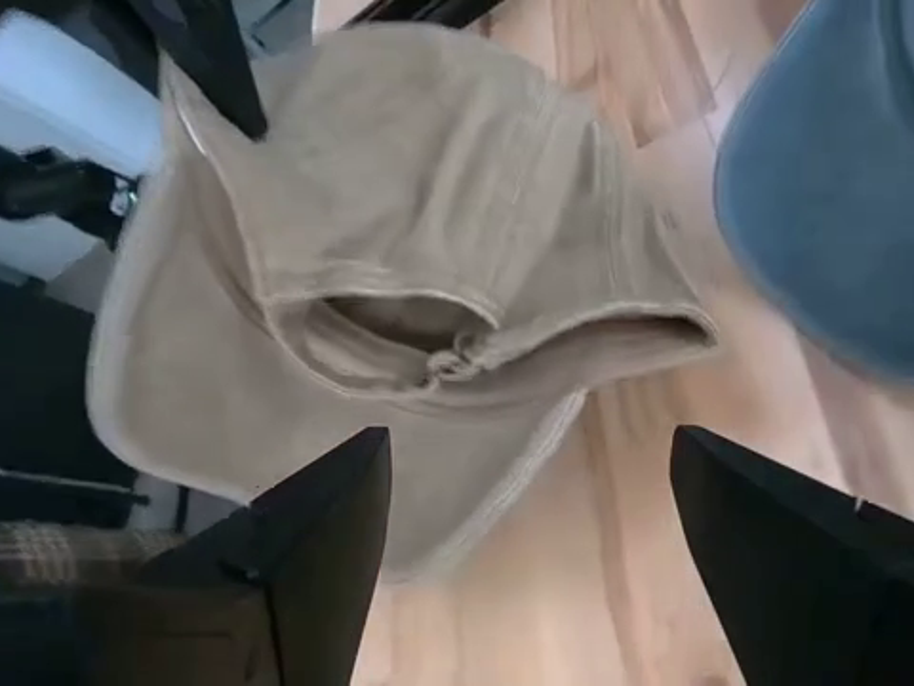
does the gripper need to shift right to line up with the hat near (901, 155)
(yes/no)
Yes
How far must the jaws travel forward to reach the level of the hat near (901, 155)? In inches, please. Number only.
5.8
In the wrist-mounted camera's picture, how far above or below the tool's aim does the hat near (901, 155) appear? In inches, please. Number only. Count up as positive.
1.6
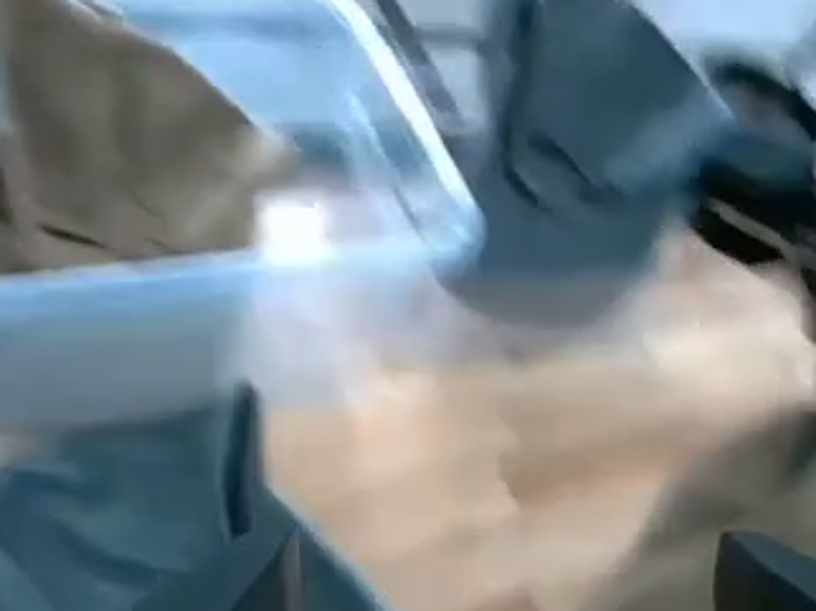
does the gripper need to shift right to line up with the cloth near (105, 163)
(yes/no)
No
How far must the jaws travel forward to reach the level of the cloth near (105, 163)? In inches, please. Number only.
13.1
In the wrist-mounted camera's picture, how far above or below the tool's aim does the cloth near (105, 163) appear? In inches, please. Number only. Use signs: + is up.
1.6
